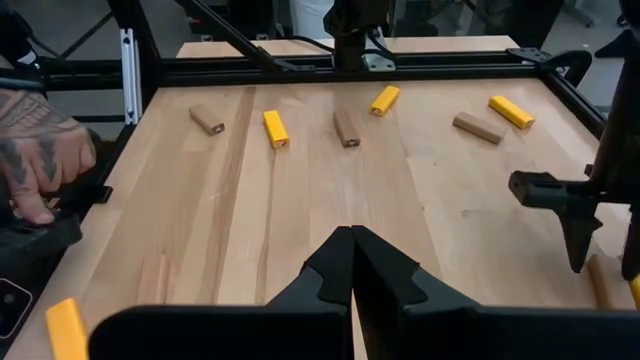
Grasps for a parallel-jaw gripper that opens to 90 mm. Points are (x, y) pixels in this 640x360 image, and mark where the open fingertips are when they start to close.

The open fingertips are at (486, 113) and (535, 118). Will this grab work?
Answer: Yes

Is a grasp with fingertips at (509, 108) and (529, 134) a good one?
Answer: No

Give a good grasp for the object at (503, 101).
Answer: [[497, 121], [539, 120]]

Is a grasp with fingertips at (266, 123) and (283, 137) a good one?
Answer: No

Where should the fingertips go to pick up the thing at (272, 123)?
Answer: [[260, 133], [289, 127]]

